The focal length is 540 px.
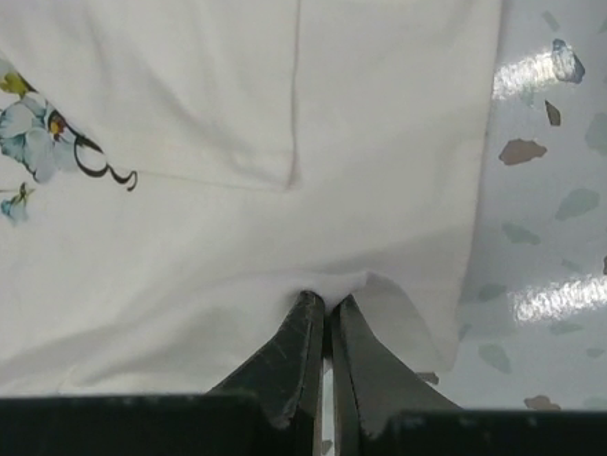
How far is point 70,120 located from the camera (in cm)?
31.4

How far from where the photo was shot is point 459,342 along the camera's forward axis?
0.27m

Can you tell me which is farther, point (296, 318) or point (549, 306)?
point (549, 306)

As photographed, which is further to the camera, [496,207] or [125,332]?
[125,332]

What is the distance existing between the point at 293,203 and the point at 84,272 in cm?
13.3

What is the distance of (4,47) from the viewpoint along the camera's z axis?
0.32 metres

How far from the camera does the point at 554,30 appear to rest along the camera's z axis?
0.24 metres

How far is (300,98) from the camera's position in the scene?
278 millimetres

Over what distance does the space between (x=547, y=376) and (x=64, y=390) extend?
0.907 ft

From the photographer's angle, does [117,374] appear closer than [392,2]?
No

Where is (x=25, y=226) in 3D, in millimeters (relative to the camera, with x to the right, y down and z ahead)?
(-165, -1, 329)

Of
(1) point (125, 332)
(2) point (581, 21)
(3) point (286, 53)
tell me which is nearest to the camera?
(2) point (581, 21)

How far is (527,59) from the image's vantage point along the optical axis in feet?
0.81

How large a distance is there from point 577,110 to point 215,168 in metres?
0.18

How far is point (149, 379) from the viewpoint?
0.31 meters

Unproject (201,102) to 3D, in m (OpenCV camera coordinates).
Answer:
(-0.054, -0.066, 0.292)

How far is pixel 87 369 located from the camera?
1.055 feet

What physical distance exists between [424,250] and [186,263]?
130mm

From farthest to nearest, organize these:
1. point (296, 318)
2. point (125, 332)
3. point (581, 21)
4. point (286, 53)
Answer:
1. point (125, 332)
2. point (286, 53)
3. point (581, 21)
4. point (296, 318)

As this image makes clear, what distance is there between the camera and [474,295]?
0.27m

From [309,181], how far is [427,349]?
0.347 feet

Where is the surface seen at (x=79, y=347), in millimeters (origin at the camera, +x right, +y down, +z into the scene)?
(-134, 71, 327)
